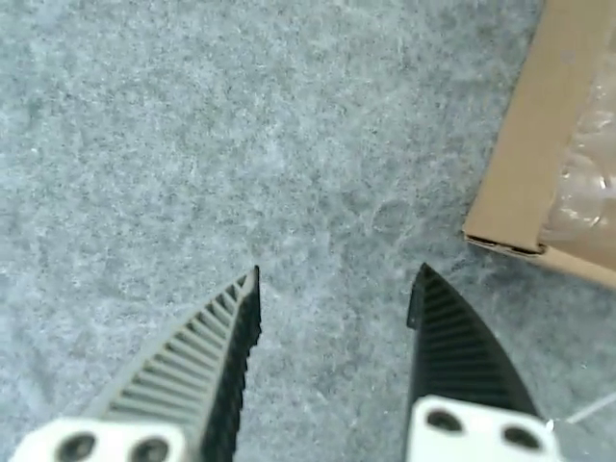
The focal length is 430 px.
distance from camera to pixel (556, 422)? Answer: around 19.3 centimeters
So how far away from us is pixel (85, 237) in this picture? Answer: around 17.2 centimeters
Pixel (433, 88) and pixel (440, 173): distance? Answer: around 3.3 centimeters
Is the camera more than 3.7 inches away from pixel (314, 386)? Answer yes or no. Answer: yes
